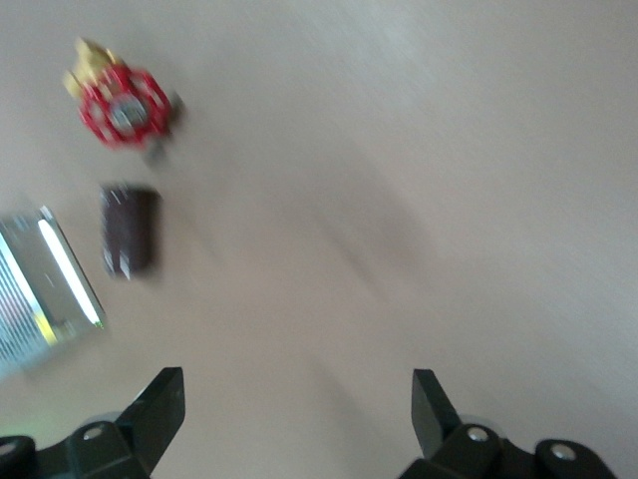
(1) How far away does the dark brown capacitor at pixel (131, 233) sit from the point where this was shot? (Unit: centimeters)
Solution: Approximately 26.3 cm.
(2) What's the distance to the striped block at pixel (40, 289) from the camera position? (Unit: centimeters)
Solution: Approximately 28.1 cm.
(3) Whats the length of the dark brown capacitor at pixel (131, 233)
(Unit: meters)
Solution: Approximately 0.064 m.
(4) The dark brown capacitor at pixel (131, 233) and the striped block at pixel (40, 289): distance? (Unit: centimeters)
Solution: Approximately 8.8 cm.
